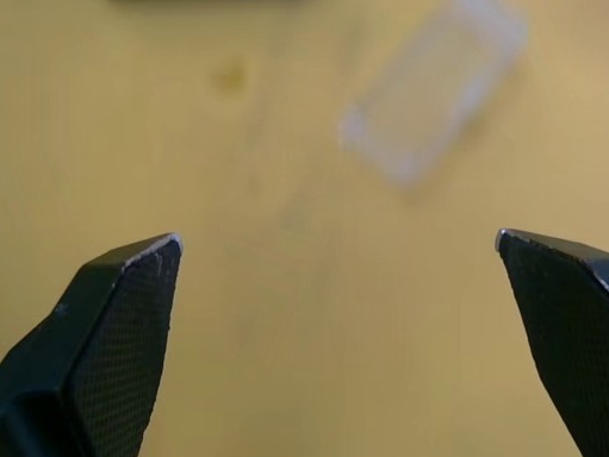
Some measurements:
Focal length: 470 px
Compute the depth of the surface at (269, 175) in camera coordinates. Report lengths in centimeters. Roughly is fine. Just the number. 19
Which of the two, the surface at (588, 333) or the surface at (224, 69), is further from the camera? surface at (224, 69)
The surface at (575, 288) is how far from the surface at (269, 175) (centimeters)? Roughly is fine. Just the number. 13
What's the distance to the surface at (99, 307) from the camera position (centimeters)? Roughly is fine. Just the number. 7
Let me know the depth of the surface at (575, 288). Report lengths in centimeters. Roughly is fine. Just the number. 8
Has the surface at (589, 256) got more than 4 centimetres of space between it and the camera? Yep.
